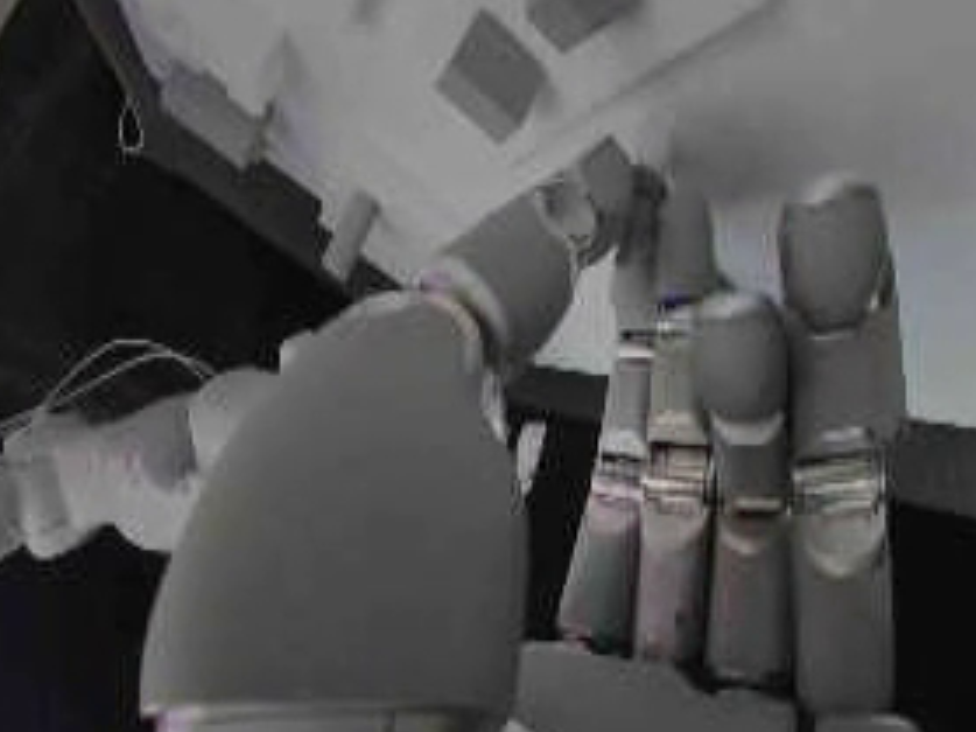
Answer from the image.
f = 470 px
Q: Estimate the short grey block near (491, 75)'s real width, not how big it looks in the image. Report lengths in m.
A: 0.02 m.
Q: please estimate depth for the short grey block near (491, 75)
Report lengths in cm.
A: 10 cm.
